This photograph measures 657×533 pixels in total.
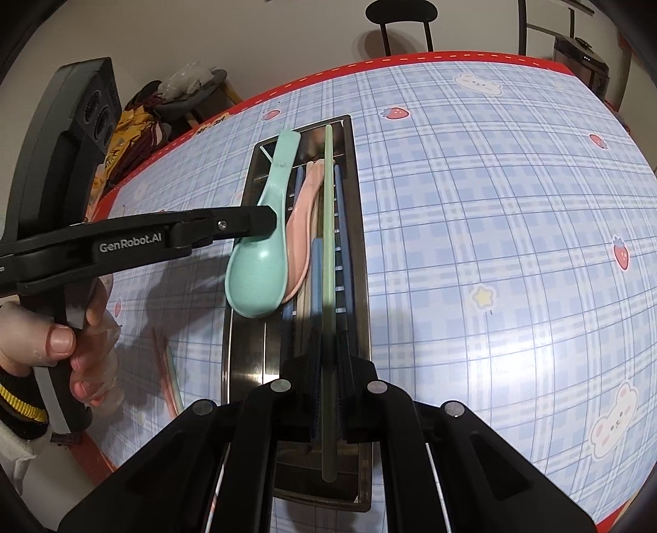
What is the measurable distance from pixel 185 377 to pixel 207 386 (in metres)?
0.03

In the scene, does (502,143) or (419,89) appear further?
(419,89)

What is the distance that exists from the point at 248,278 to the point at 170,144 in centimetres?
50.2

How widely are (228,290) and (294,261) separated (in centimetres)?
5.2

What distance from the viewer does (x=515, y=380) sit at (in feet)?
0.38

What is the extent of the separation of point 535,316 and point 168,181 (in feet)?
1.66

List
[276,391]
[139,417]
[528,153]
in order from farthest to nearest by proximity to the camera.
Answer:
[139,417], [528,153], [276,391]

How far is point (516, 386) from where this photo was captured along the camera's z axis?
0.12 m

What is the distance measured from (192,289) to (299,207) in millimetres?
144

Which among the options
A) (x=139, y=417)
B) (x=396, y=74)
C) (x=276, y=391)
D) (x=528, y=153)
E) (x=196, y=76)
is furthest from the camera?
(x=196, y=76)

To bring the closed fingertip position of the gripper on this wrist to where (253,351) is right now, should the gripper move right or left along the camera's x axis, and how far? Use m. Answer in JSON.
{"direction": "left", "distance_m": 0.053}

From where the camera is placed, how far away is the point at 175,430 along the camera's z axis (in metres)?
0.05

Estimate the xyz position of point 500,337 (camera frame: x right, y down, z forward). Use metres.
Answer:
(0.112, 0.041, 0.131)

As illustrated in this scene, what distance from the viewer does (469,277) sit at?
15.2cm

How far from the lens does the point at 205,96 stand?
0.70 metres

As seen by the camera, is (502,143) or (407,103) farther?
(407,103)

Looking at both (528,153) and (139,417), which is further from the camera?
(139,417)

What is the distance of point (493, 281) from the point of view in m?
0.14

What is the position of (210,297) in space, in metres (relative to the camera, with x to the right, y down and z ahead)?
(-0.110, 0.023, 0.223)

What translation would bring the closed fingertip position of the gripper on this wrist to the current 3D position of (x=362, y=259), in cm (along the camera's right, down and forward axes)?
(1.9, -4.4, 1.1)

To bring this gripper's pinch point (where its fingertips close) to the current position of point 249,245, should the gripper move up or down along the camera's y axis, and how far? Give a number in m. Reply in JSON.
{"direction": "up", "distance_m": 0.054}

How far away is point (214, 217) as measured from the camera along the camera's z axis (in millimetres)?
117

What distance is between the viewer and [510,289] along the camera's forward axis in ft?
0.45

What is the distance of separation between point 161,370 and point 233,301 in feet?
0.54

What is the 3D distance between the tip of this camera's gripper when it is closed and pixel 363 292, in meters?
0.03

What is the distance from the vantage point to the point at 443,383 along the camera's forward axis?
13.5 centimetres

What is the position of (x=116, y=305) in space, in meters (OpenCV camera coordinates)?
(-0.332, 0.052, 0.294)
